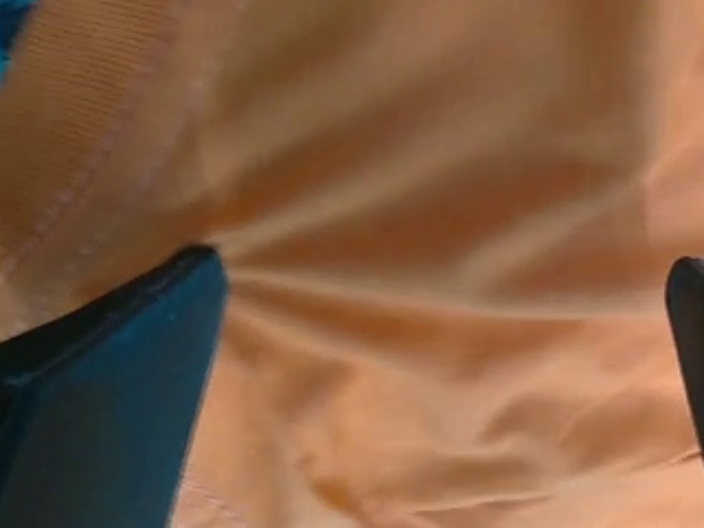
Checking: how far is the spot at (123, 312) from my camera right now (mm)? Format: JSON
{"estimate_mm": 117}

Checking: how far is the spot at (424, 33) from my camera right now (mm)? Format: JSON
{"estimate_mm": 134}

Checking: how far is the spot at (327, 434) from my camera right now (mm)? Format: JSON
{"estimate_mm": 190}

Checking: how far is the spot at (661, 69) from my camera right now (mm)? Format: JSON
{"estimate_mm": 140}

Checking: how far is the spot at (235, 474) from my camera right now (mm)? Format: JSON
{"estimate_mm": 189}

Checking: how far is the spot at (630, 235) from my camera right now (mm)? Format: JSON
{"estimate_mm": 165}

